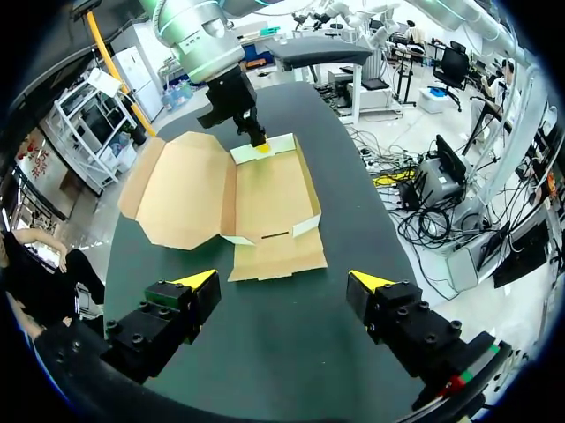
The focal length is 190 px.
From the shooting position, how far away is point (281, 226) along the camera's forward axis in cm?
30.0

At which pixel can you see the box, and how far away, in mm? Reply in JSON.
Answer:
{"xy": [264, 189], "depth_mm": 346}

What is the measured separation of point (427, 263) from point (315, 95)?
0.971 meters

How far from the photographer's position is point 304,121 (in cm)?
44.7

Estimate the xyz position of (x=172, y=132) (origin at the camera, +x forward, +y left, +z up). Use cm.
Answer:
(59.4, 43.5, 29.0)

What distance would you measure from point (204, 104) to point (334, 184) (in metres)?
3.193

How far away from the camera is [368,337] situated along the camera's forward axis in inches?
7.29

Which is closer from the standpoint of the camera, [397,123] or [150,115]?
[397,123]

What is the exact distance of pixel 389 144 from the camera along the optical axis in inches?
53.75

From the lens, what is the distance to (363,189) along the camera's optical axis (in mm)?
310

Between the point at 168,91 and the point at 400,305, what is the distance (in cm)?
420.7

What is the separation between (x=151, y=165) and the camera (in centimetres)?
27.3

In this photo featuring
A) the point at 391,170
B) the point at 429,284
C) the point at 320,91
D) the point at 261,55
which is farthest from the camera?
the point at 261,55

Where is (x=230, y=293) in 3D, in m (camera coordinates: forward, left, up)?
(0.255, 0.081, -0.132)

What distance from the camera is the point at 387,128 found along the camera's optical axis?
4.881 ft

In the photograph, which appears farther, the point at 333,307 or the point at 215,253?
the point at 215,253

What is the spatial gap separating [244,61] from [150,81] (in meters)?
2.260

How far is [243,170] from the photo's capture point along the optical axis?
0.384 metres
